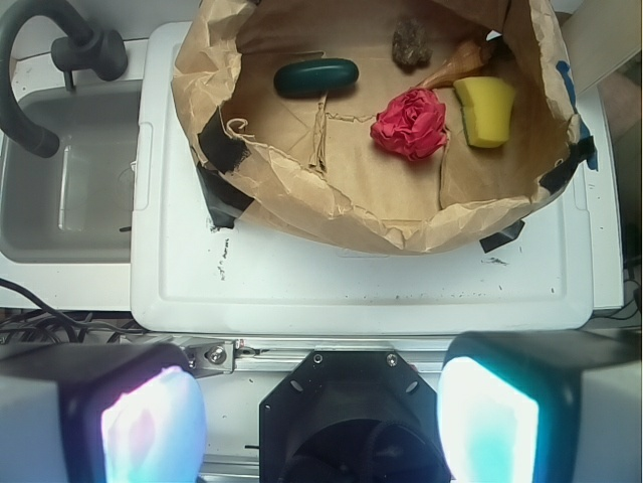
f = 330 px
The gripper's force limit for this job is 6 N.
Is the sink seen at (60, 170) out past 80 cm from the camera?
No.
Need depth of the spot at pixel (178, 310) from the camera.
The spot at pixel (178, 310) appears at a camera distance of 28.2 cm.
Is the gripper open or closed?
The gripper is open.
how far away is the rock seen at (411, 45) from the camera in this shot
Along the camera's viewing axis, the rock seen at (411, 45) is 26.8 cm out.
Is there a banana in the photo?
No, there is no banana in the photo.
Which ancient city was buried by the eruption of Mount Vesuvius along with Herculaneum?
Pompeii was buried along with Herculaneum.
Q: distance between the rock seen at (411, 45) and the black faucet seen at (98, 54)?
The Euclidean distance from the rock seen at (411, 45) to the black faucet seen at (98, 54) measures 28.4 cm.
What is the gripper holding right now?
Nothing
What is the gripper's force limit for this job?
The gripper's force limit is 6 N.
